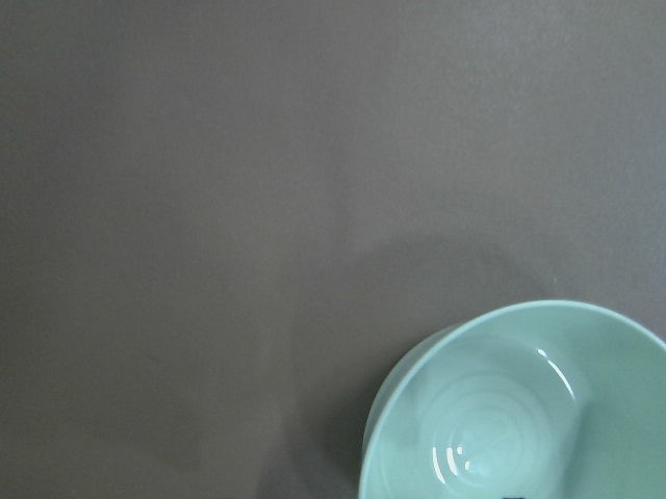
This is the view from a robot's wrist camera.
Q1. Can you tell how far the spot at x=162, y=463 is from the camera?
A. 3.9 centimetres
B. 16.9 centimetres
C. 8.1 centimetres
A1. B. 16.9 centimetres

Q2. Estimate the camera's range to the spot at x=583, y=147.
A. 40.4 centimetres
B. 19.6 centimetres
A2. B. 19.6 centimetres

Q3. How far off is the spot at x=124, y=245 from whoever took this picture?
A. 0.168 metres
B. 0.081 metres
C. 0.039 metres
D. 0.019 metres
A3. A. 0.168 metres

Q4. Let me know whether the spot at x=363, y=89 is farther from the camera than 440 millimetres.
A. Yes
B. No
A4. B. No

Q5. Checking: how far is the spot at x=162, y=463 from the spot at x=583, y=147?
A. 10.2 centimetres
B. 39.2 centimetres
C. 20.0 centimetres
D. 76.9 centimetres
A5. C. 20.0 centimetres

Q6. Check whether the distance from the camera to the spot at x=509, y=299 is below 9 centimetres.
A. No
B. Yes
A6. A. No

